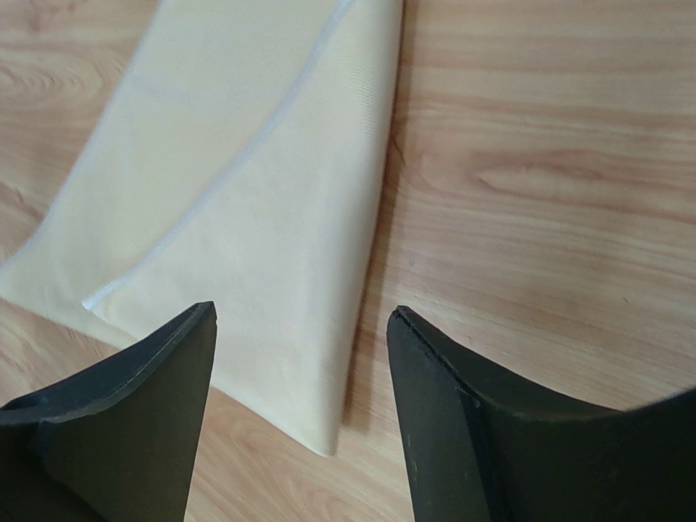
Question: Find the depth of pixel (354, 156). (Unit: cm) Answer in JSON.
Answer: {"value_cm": 23.9}

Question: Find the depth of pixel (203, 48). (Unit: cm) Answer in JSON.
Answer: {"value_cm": 29.3}

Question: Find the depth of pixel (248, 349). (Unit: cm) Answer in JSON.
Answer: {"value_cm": 28.2}

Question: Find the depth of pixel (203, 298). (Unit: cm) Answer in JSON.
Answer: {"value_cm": 30.2}

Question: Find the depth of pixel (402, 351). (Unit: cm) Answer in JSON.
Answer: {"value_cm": 12.1}

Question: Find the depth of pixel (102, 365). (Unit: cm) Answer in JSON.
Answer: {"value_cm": 8.9}

